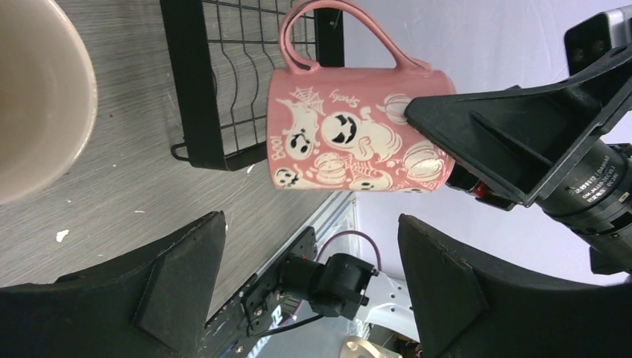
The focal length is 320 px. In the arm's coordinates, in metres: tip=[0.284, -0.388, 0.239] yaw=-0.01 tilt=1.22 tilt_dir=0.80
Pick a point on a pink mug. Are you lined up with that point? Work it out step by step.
Pink mug: pixel (345, 145)
Spot straight below the gripper: (67, 187)
Error right in the image ≈ 0.053 m
Error up in the image ≈ 0.033 m
Image right, in the arm's axes = (cos(yaw), sin(yaw)) = (cos(-0.01), sin(-0.01)) = (1.000, -0.010)
Image up, in the arm's axes = (-sin(yaw), cos(yaw)) = (0.010, 1.000)
Move = error right × image right + error up × image up = 0.053 × (1.000, -0.010) + 0.033 × (0.010, 1.000) = (0.053, 0.032) m
Goal = tip + move = (0.284, -0.388) + (0.053, 0.032) = (0.337, -0.356) m
Length of the move = √(0.053² + 0.032²) = 0.062 m
Lined up (within 0.02 m)? 0.062 ≥ 0.02, so no
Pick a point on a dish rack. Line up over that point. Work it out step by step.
Dish rack: pixel (222, 33)
Spot straight below the gripper: (67, 187)
Error right in the image ≈ 0.163 m
Error up in the image ≈ 0.160 m
Image right, in the arm's axes = (cos(yaw), sin(yaw)) = (cos(-0.01), sin(-0.01)) = (1.000, -0.010)
Image up, in the arm's axes = (-sin(yaw), cos(yaw)) = (0.010, 1.000)
Move = error right × image right + error up × image up = 0.163 × (1.000, -0.010) + 0.160 × (0.010, 1.000) = (0.165, 0.158) m
Goal = tip + move = (0.284, -0.388) + (0.165, 0.158) = (0.449, -0.230) m
Length of the move = √(0.165² + 0.158²) = 0.228 m
Lined up before moving (within 0.02 m)? 0.228 ≥ 0.02, so no
